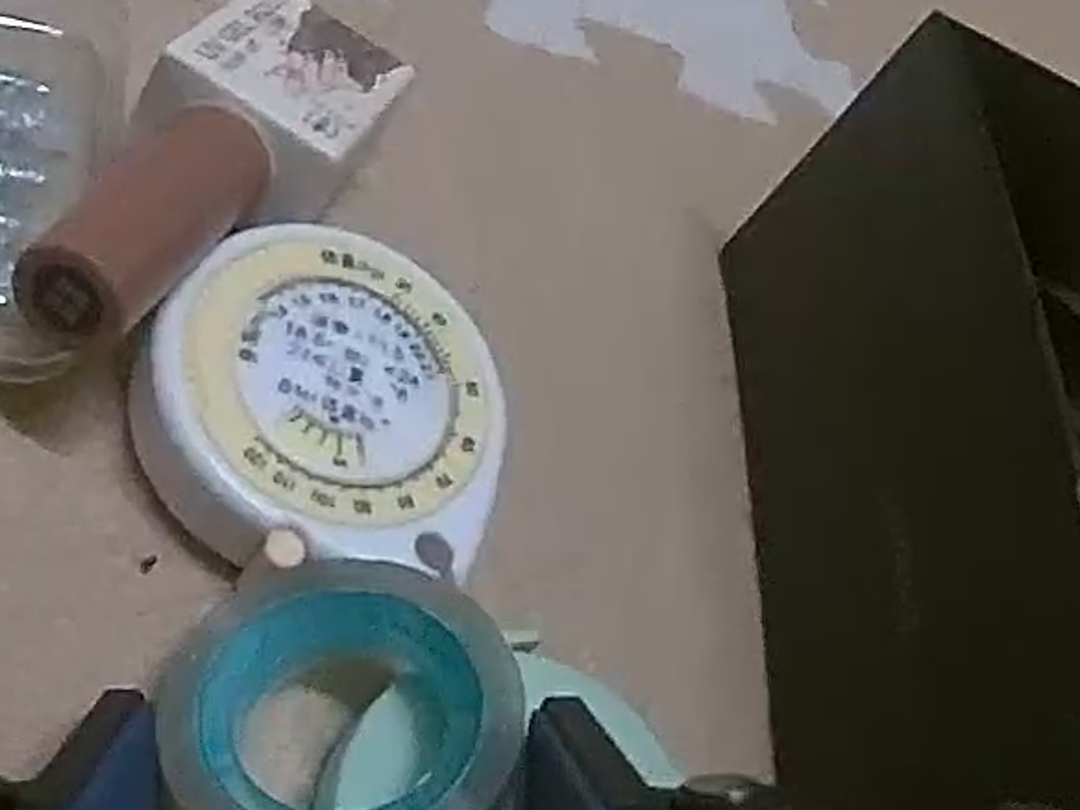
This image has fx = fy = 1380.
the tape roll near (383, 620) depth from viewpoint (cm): 16
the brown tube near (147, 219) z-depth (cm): 18
